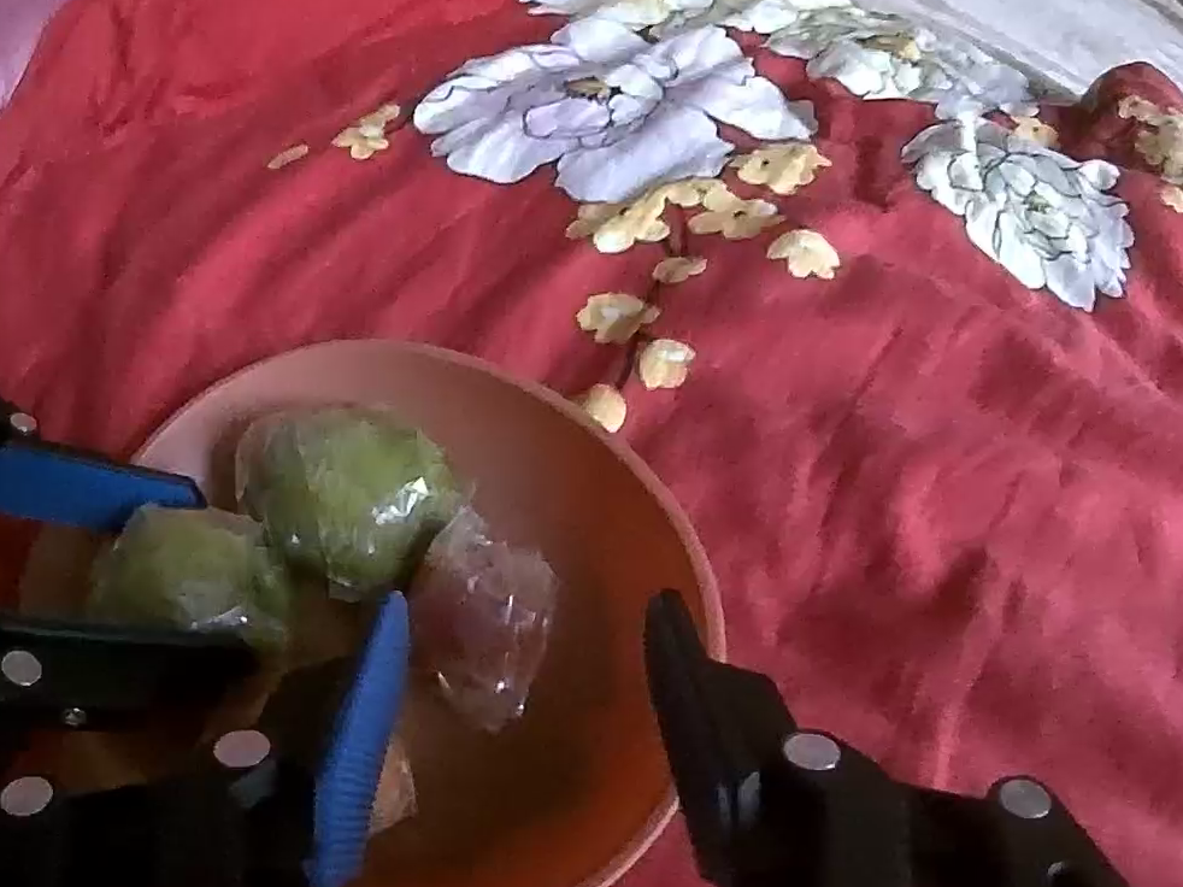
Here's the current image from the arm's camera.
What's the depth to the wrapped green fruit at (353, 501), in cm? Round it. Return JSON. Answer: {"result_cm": 15}
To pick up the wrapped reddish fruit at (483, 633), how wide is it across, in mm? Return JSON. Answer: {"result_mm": 29}
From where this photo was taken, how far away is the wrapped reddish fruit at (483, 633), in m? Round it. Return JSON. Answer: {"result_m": 0.14}
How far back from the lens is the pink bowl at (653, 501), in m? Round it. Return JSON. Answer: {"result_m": 0.15}
